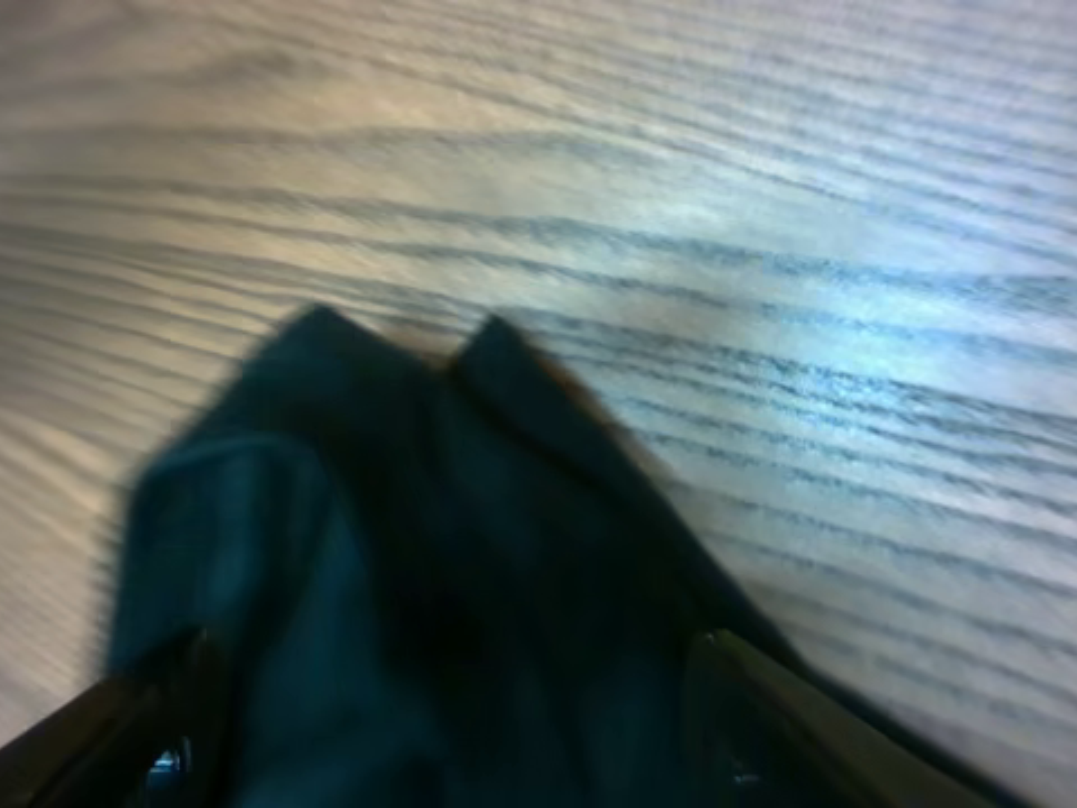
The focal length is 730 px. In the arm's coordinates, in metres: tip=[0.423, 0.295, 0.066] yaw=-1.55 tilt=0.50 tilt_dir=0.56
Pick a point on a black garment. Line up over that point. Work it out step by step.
Black garment: at (454, 591)
Spot straight below the gripper: (538, 555)
Error right in the image ≈ -0.019 m
Error up in the image ≈ -0.010 m
Image right, in the arm's axes = (cos(yaw), sin(yaw)) = (cos(-1.55), sin(-1.55)) = (0.021, -1.000)
Image up, in the arm's axes = (-sin(yaw), cos(yaw)) = (1.000, 0.021)
Move = error right × image right + error up × image up = -0.019 × (0.021, -1.000) + (-0.010) × (1.000, 0.021) = (-0.010, 0.019) m
Target = tip + move = (0.423, 0.295) + (-0.010, 0.019) = (0.413, 0.314) m
Distance to move = √((-0.010)² + 0.019²) = 0.021 m
Lined up to begin with (within 0.02 m)? 0.021 ≥ 0.02, so no
